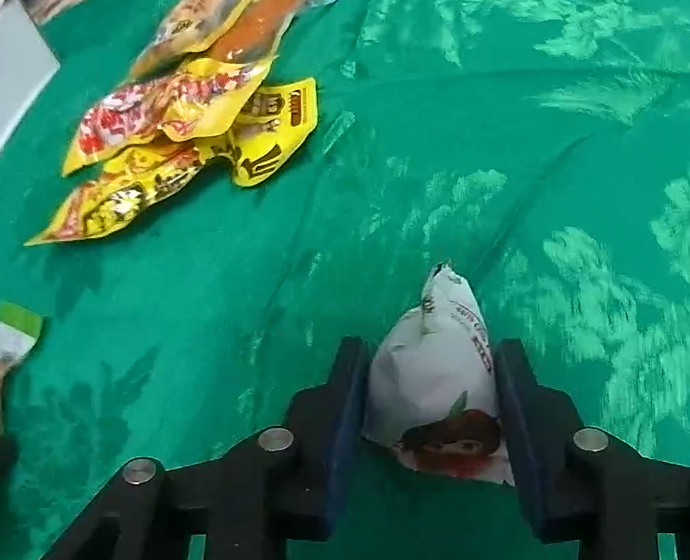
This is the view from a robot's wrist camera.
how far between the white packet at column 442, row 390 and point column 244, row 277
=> 9.9 cm.
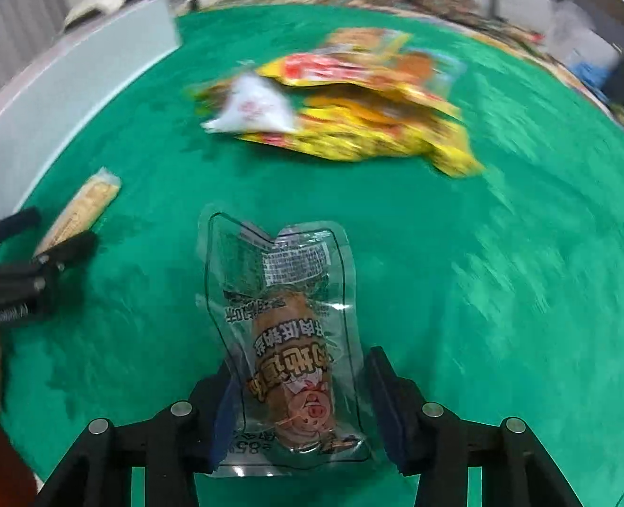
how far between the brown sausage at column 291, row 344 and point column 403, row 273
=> 7.3 cm.
